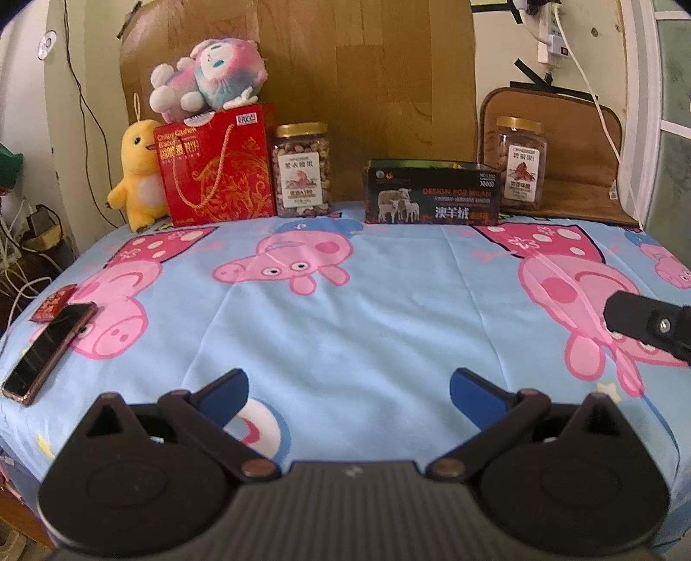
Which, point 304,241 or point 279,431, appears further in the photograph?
point 304,241

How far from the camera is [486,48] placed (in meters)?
0.445

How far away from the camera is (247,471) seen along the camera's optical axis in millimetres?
57

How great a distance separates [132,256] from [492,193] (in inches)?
22.16

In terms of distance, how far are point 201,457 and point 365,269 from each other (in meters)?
0.293

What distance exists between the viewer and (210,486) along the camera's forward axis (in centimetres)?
5.1

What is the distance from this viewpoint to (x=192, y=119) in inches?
16.68

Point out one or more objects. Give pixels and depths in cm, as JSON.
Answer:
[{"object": "glossy red bag", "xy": [215, 166], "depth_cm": 47.0}, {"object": "plush", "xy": [207, 92], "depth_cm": 41.7}, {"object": "black box", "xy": [433, 192], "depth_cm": 42.7}, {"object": "sheet", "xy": [345, 327], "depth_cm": 26.1}, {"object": "ribbed plastic nut jar", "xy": [302, 168], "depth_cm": 47.2}]

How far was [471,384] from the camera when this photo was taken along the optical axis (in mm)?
119

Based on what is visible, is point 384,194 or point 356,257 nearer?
point 356,257

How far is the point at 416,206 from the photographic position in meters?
0.441

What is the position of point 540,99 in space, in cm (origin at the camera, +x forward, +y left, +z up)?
(47.3, -37.4, 39.5)

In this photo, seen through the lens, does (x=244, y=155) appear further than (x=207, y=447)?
Yes

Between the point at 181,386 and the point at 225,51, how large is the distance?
527mm

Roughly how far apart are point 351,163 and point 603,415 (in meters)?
0.614

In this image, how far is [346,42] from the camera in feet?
1.512

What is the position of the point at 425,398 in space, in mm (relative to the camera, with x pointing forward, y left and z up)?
(200, -47, -66)

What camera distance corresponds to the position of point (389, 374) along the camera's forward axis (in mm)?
218
